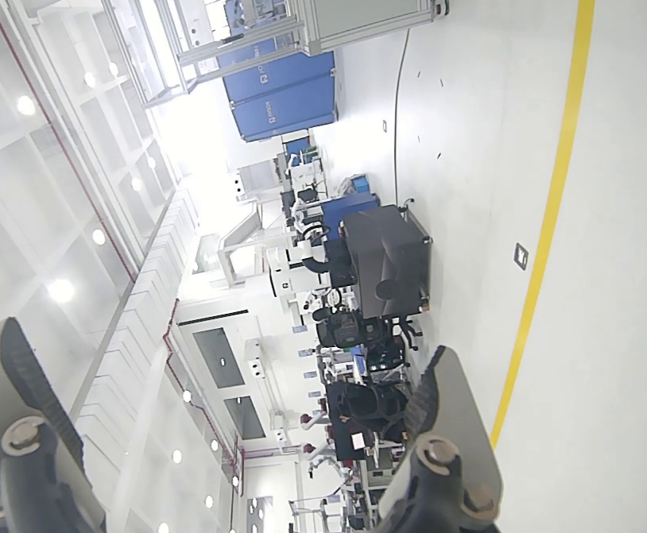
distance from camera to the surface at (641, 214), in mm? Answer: Roughly 1192 millimetres
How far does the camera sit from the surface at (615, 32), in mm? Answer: Roughly 1193 millimetres
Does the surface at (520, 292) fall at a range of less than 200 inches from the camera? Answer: Yes
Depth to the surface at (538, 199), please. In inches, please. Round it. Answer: Roughly 68 inches
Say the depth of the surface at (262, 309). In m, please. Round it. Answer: Roughly 7.29 metres
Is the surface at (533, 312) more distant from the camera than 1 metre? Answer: Yes
